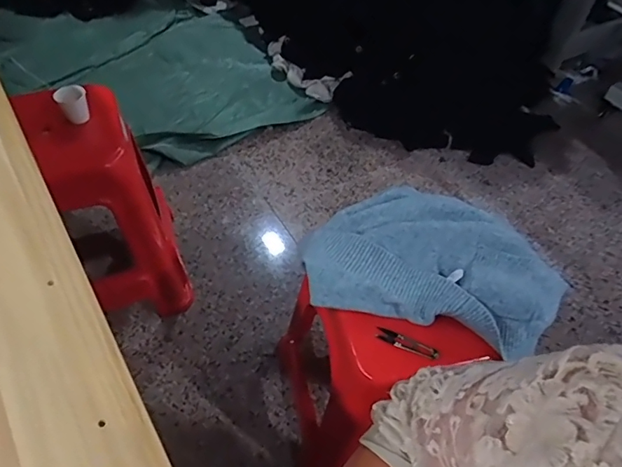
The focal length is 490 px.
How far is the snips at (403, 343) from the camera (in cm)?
76.5
